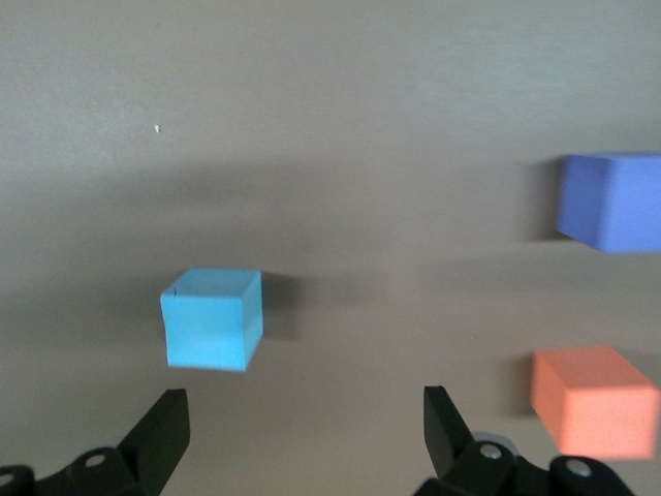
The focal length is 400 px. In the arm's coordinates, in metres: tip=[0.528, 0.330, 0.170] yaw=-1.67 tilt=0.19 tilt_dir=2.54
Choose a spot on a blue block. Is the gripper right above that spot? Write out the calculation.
Blue block: pixel (212, 305)
Where the gripper would land: (337, 262)
Error right in the picture: about -0.084 m
Error up in the picture: about -0.011 m
Picture right, in the arm's axes = (cos(yaw), sin(yaw)) = (cos(-1.67), sin(-1.67)) = (-0.099, -0.995)
Picture up, in the arm's axes = (-sin(yaw), cos(yaw)) = (0.995, -0.099)
Move = error right * picture right + error up * picture up = -0.084 * (-0.099, -0.995) + (-0.011) * (0.995, -0.099) = (-0.003, 0.085) m
Target = tip + move = (0.528, 0.330) + (-0.003, 0.085) = (0.525, 0.415) m
Length of the move = sqrt((-0.003)^2 + 0.085^2) = 0.085 m
Lined up (within 0.02 m)? 0.085 >= 0.02, so no
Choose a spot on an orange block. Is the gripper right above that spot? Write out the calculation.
Orange block: pixel (593, 400)
Where the gripper would land: (337, 262)
Error right in the picture: about 0.192 m
Error up in the picture: about -0.086 m
Picture right, in the arm's axes = (cos(yaw), sin(yaw)) = (cos(-1.67), sin(-1.67)) = (-0.099, -0.995)
Picture up, in the arm's axes = (-sin(yaw), cos(yaw)) = (0.995, -0.099)
Move = error right * picture right + error up * picture up = 0.192 * (-0.099, -0.995) + (-0.086) * (0.995, -0.099) = (-0.105, -0.183) m
Target = tip + move = (0.528, 0.330) + (-0.105, -0.183) = (0.423, 0.147) m
Length of the move = sqrt((-0.105)^2 + (-0.183)^2) = 0.211 m
Lined up (within 0.02 m)? 0.211 >= 0.02, so no
